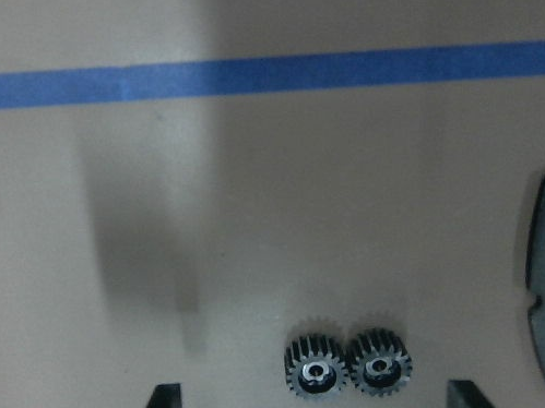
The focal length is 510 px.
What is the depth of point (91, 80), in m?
0.148
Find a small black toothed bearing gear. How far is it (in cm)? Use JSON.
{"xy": [315, 358], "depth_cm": 17.6}
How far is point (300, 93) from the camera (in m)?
0.152
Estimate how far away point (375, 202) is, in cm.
16.5
